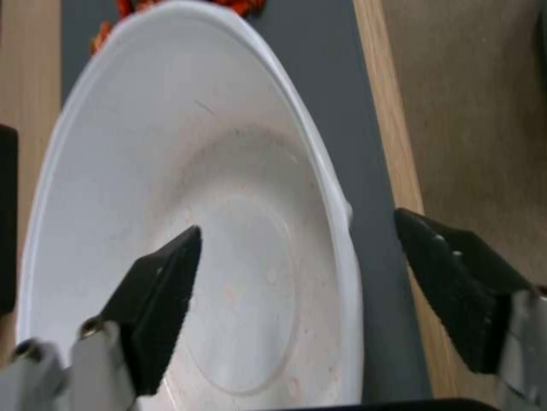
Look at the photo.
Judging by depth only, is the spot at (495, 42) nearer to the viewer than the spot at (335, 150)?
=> no
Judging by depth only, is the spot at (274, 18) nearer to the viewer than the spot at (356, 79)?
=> no
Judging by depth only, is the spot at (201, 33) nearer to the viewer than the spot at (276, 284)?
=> yes
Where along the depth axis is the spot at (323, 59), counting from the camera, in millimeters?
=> 231 millimetres
